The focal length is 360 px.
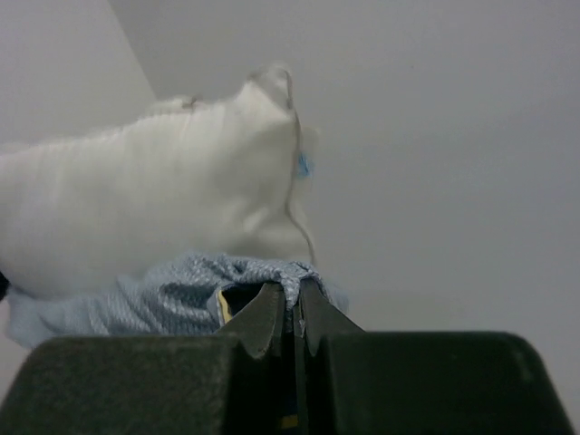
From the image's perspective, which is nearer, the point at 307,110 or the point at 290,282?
the point at 290,282

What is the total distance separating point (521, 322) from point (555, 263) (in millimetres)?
123

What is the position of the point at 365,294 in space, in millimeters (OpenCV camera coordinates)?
(153, 160, 767)

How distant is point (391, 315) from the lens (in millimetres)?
748

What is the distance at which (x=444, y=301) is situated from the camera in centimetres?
65.5

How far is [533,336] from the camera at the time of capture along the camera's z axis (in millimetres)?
580

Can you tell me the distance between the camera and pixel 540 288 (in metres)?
0.544

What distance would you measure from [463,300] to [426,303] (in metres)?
0.072

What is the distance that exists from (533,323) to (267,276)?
612mm

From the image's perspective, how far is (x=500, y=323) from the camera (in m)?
0.605

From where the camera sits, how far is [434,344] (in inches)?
1.31

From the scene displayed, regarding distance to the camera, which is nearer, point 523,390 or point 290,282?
point 523,390

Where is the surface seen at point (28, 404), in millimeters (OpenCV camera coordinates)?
(-23, 16, 30)

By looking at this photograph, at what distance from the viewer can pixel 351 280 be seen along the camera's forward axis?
77.6 centimetres

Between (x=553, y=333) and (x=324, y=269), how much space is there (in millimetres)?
431

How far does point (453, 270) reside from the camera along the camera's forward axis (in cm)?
61.9

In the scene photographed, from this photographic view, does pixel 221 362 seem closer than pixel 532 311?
Yes
